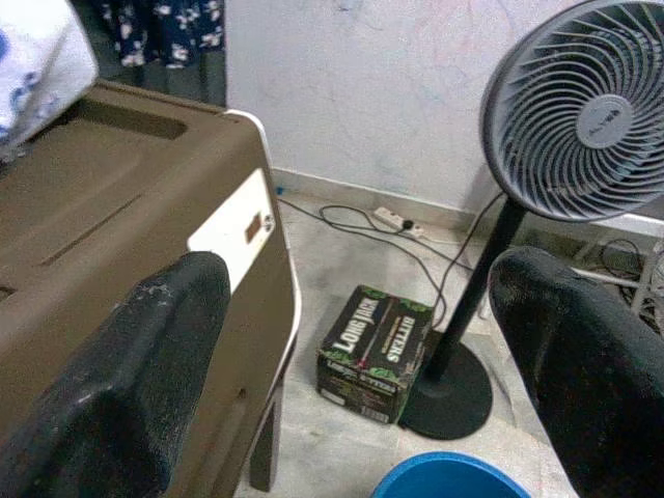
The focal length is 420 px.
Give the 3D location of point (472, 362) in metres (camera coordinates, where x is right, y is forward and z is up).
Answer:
(0.340, 1.042, -0.281)

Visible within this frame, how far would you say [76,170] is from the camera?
0.252 metres

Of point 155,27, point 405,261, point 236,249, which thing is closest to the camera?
point 236,249

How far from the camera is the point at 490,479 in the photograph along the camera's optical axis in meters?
0.610

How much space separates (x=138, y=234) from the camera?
0.200m

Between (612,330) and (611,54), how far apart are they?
0.547m

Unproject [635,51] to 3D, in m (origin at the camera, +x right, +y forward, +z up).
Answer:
(0.340, 0.475, 0.225)

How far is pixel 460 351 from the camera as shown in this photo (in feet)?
3.482

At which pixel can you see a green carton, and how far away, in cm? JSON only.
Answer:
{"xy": [374, 336], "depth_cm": 89.3}

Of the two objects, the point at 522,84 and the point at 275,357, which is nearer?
the point at 275,357

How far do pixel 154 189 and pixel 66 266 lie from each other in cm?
6.5

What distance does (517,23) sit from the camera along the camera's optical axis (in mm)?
1157

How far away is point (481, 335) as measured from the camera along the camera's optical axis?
113.8 cm

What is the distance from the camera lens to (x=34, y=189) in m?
0.235

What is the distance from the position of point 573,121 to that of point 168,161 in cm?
47.0

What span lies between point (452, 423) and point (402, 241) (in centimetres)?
64.0

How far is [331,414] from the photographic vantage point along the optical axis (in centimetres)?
90.3

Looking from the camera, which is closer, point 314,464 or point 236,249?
point 236,249
